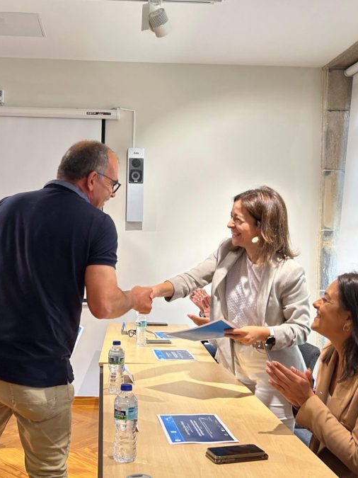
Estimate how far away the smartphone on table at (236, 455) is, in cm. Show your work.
Edges: (206, 456), (264, 451)
Physical span ~ 15.7 cm
Span in the image = sqrt((264 - 206)**2 + (456 - 451)**2) = 58 px
Focal length ~ 570 px
Distance = focal length * physical span / span in the image = 570 * 15.7 / 58 = 154.3 cm
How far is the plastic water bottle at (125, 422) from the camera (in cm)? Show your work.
Edges: (126, 383), (124, 463)
Physical span ~ 22.9 cm
Span in the image = sqrt((126 - 124)**2 + (463 - 383)**2) = 80 px
Distance = focal length * physical span / span in the image = 570 * 22.9 / 80 = 163.2 cm
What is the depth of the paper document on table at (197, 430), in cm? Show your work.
Edges: (157, 415), (238, 441)
Physical span ~ 26.5 cm
Span in the image = sqrt((238 - 157)**2 + (441 - 415)**2) = 85 px
Distance = focal length * physical span / span in the image = 570 * 26.5 / 85 = 177.7 cm
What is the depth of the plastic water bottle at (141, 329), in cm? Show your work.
Edges: (141, 313), (140, 345)
Physical span ~ 21.0 cm
Span in the image = sqrt((141 - 140)**2 + (345 - 313)**2) = 32 px
Distance = focal length * physical span / span in the image = 570 * 21.0 / 32 = 374.1 cm
